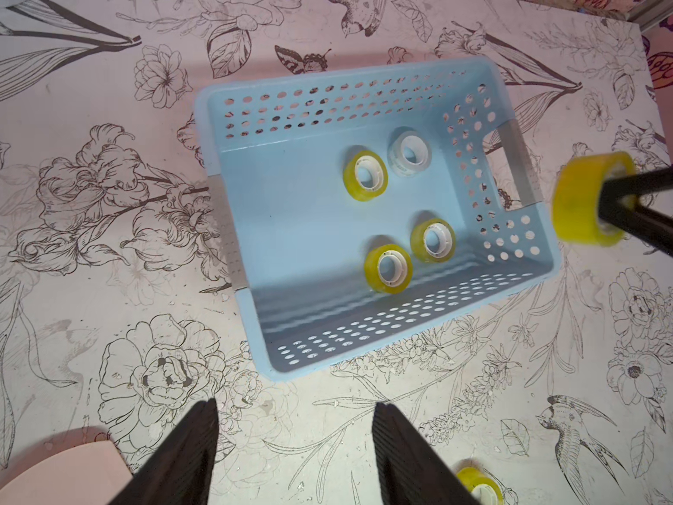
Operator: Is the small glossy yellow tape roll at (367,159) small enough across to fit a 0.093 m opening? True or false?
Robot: True.
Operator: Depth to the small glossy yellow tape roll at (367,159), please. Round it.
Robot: 31 cm.
